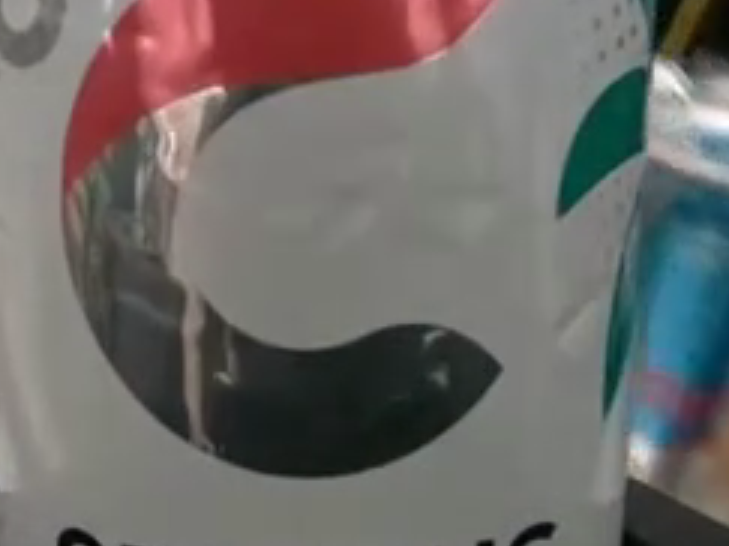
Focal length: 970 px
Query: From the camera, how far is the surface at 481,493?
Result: Approximately 6.9 centimetres.
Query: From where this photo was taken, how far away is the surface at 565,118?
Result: Its depth is about 6.7 centimetres.
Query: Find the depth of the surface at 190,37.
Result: Around 6.0 centimetres.
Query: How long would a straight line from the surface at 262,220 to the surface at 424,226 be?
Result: Around 1.0 centimetres, point to point.
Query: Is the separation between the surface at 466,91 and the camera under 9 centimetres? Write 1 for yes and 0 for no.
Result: 1
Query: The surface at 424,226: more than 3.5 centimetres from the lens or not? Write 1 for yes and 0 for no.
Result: 1
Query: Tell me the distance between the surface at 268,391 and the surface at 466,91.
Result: About 2.3 centimetres apart.
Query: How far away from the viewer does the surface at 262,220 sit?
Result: Depth: 6.2 centimetres.
